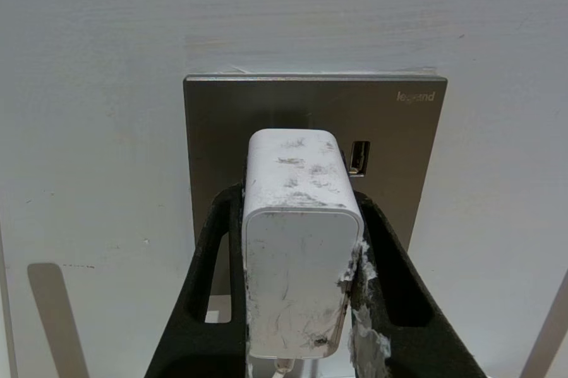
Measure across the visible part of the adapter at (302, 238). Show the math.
Actual size ≈ 6.4 cm
Endpoints: (298, 359), (306, 129)
Size in the image = √((306 - 298)² + (359 - 129)²) = 230 px
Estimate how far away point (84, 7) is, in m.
0.120
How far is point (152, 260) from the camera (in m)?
0.169
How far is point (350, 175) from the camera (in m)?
0.138
